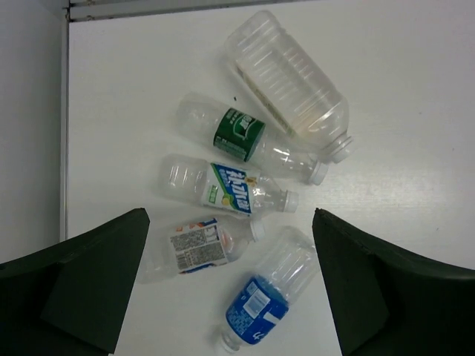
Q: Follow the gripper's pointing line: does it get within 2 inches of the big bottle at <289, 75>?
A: no
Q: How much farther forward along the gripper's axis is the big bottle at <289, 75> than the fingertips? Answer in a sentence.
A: To be level with the big bottle at <289, 75>, the gripper must still advance 10.5 inches.
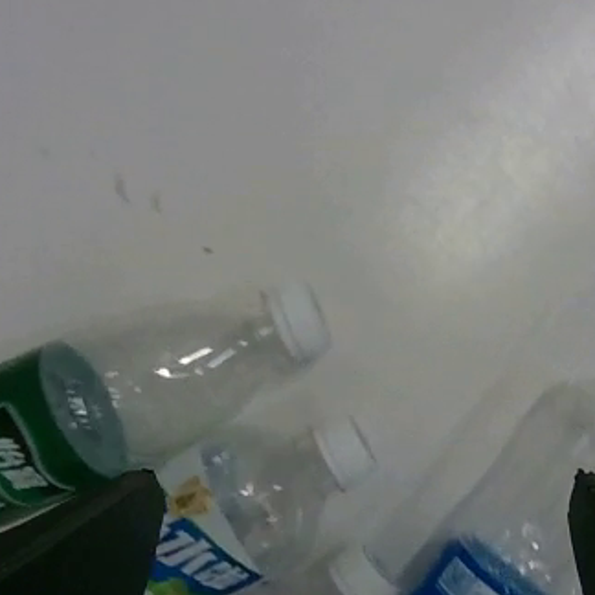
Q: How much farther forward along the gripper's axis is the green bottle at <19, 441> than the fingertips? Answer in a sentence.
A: To be level with the green bottle at <19, 441>, the gripper must still advance 3.4 inches.
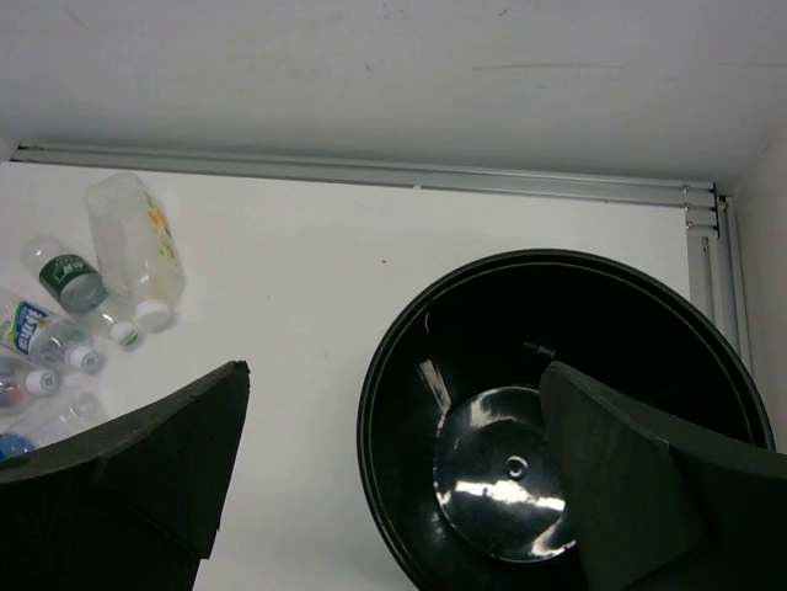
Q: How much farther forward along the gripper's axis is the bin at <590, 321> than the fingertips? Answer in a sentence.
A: To be level with the bin at <590, 321>, the gripper must still advance 6.0 inches.
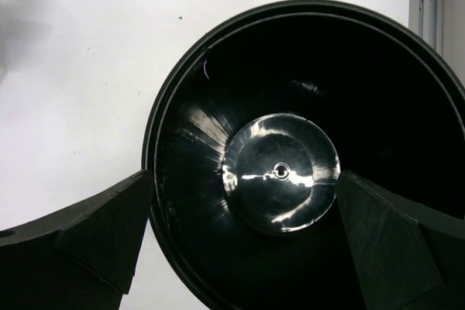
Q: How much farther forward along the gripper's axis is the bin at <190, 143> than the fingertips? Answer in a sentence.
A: To be level with the bin at <190, 143>, the gripper must still advance 4.0 inches.
